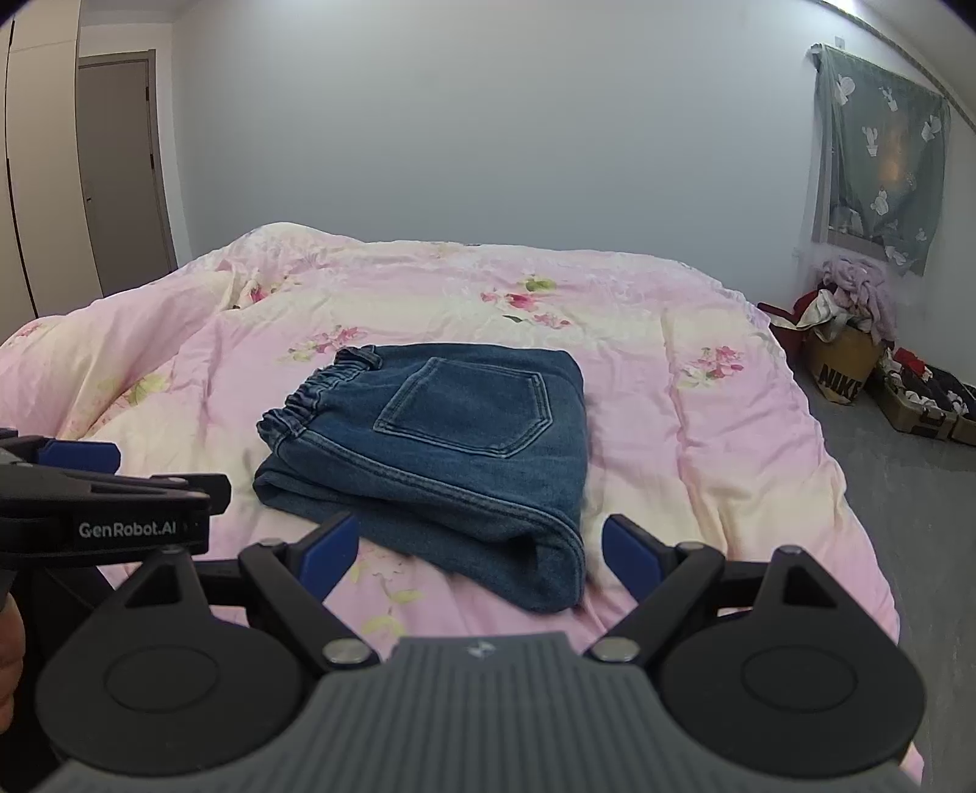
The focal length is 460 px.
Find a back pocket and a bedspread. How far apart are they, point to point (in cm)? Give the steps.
Back pocket: pixel (476, 409), depth: about 43.0 cm
Bedspread: pixel (706, 444), depth: about 42.6 cm
Gap in the image plane: about 23.6 cm
Depth gap = 43.0 - 42.6 = 0.4 cm
Straight-line distance = sqrt(gap in the image plane^2 + depth gap^2) = sqrt(23.6^2 + 0.4^2) = 23.6 cm
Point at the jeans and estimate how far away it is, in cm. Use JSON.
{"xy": [455, 450], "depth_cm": 38.6}
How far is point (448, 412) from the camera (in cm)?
41.8
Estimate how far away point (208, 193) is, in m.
2.127
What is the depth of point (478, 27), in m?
1.483
